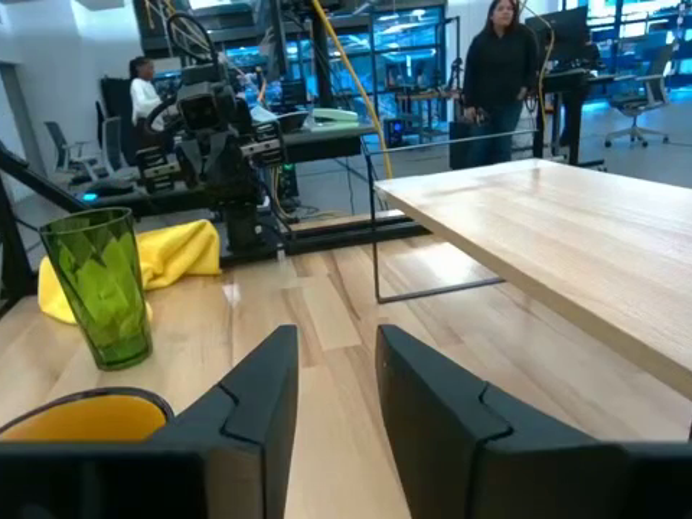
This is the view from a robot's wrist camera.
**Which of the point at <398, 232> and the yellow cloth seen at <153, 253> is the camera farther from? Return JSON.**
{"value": "point at <398, 232>"}

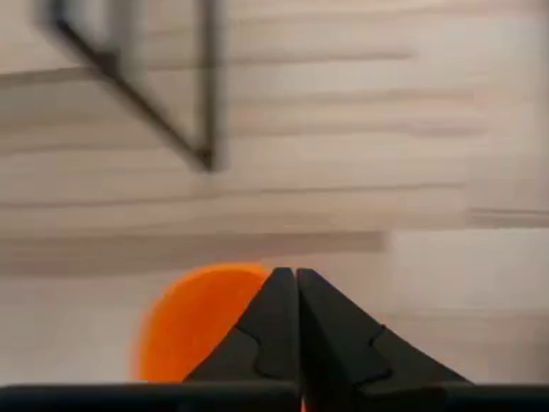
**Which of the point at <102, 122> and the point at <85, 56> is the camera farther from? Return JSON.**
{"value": "point at <102, 122>"}

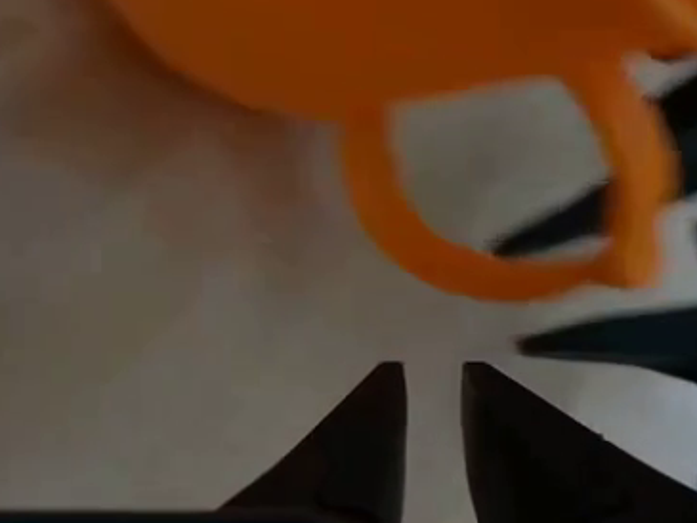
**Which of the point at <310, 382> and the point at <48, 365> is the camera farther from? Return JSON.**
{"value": "point at <310, 382>"}

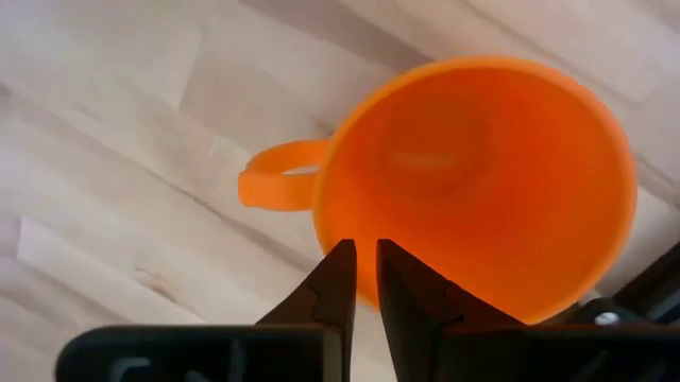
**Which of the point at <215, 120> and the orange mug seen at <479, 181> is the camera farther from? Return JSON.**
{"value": "point at <215, 120>"}

